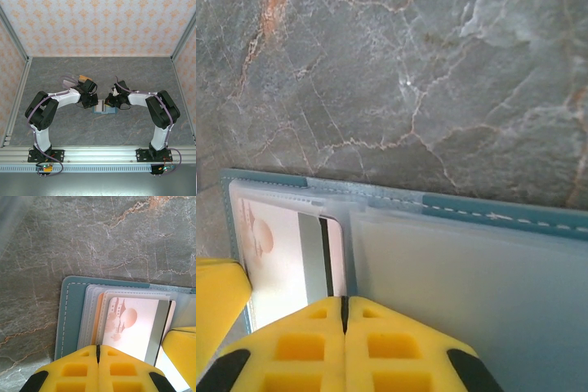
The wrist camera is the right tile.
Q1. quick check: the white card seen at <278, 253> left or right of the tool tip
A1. left

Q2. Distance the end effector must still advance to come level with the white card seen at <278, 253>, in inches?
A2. 0.9

